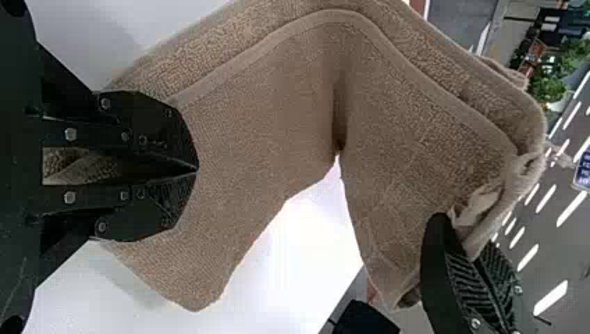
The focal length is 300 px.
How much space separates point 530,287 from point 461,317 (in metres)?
8.127

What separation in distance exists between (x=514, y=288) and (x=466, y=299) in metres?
0.038

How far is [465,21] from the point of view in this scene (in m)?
3.985

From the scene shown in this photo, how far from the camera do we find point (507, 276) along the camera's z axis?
18.0 cm

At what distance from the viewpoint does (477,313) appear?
16.3 centimetres

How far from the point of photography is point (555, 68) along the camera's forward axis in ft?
32.936

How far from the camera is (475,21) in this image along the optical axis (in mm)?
4426

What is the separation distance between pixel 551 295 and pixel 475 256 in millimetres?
7014

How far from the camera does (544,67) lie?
1005.7 cm

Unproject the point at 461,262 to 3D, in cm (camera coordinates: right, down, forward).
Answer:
(9.6, 5.6, 17.3)

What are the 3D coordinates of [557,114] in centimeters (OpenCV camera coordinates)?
(940.7, -183.2, 1070.5)

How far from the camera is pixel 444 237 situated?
0.177 metres

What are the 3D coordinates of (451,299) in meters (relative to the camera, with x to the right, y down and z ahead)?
(0.087, 0.075, 0.166)

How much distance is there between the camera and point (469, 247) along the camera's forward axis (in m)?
0.174

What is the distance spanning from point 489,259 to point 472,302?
31 mm

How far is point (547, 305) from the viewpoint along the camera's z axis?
16.941ft

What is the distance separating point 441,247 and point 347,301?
191.92 inches

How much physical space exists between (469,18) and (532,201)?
302.48 inches
